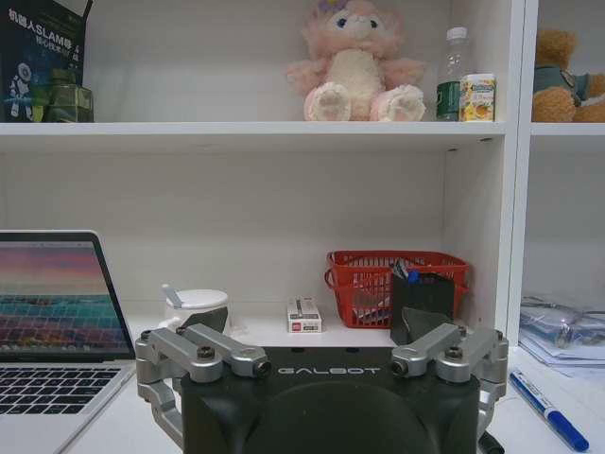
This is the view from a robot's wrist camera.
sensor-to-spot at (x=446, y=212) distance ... 78.1 centimetres
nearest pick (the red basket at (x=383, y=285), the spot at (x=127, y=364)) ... the spot at (x=127, y=364)
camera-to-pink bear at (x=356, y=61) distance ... 64.7 centimetres
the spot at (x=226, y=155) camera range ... 79.5 centimetres
